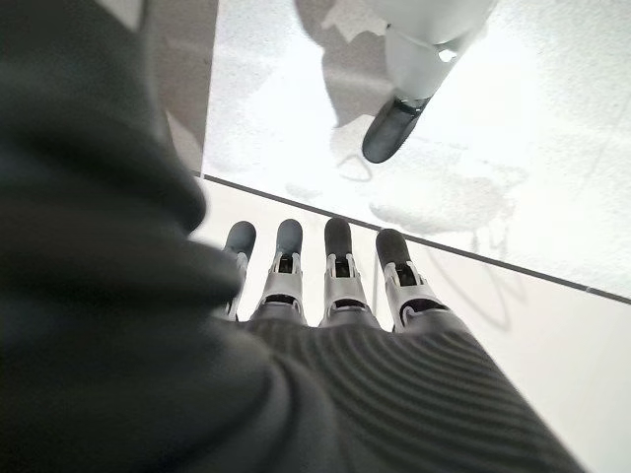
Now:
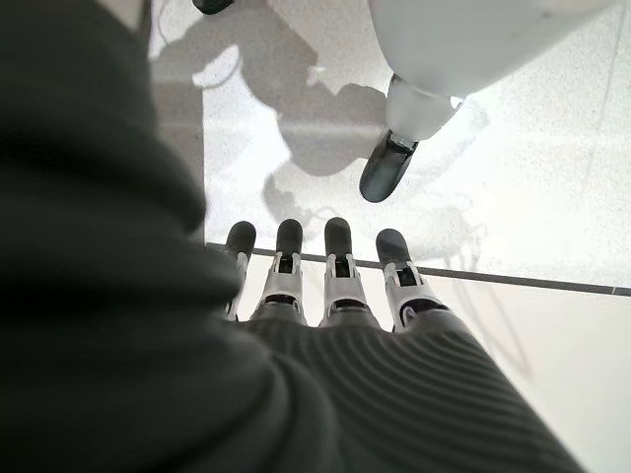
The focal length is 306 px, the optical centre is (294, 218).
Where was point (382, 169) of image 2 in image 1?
[386, 129]
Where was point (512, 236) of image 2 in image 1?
[498, 219]
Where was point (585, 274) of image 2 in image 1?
[560, 269]
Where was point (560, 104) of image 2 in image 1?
[584, 90]
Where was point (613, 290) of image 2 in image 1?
[587, 288]
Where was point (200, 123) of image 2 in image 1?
[211, 48]
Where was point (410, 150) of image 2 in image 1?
[417, 110]
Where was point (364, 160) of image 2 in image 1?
[370, 117]
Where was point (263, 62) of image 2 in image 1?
out of view
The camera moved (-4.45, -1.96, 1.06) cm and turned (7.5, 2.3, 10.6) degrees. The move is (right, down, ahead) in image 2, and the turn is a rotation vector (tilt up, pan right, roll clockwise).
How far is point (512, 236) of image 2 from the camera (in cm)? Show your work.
Same point in image 1: (498, 219)
Lens distortion: too large to triangulate
Depth: about 53.6 cm
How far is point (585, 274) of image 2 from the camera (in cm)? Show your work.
Same point in image 1: (560, 269)
Lens distortion: too large to triangulate
Depth: about 52.8 cm
